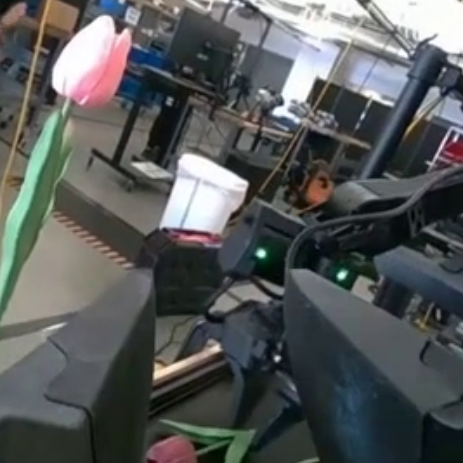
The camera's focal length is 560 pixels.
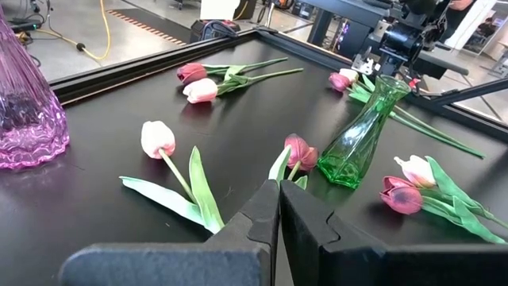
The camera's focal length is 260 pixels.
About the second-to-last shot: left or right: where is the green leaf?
left
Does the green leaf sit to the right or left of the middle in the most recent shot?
left
